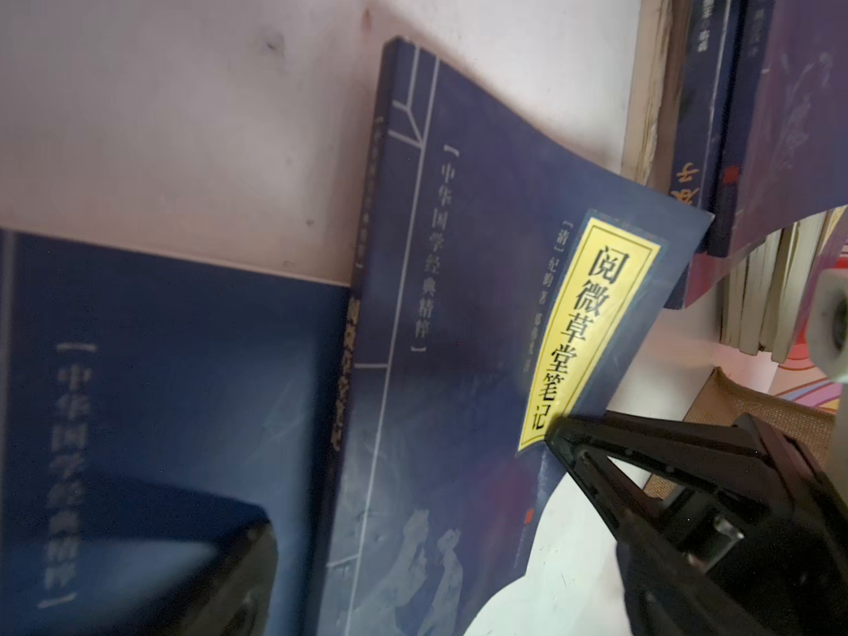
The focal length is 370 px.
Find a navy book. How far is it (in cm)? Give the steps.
Pixel: (703, 168)
Edges: (679, 99), (727, 105)
Apparent span = √((727 - 679)² + (105 - 99)²) = 48 px
Physical span ≈ 1.8 cm
Distance = focal length · physical span / apparent span = 370 · 1.8 / 48 = 13.9 cm
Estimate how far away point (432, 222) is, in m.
0.093
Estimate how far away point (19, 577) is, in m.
0.068
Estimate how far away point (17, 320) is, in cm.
6.1
